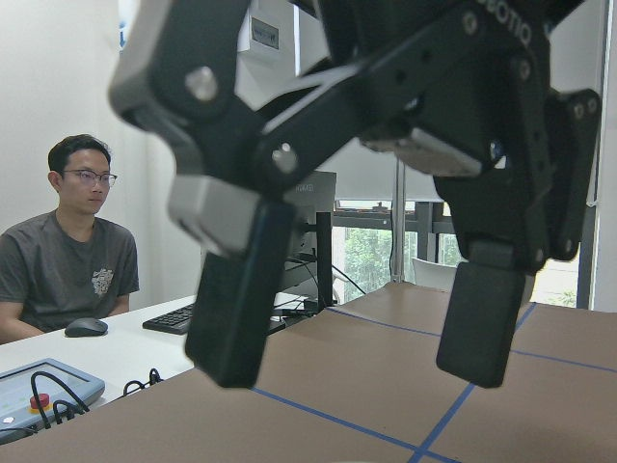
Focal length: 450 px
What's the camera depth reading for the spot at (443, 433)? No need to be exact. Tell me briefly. Estimated at 0.56m.
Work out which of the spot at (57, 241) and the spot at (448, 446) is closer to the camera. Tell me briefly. Going with the spot at (448, 446).
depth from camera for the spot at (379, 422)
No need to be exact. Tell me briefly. I'd say 0.59m.
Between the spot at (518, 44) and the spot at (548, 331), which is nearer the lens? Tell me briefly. The spot at (518, 44) is nearer.
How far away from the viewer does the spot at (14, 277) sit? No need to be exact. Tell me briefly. I'd estimate 1.36m.
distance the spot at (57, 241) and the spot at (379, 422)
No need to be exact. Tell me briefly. Straight line: 1.28m.
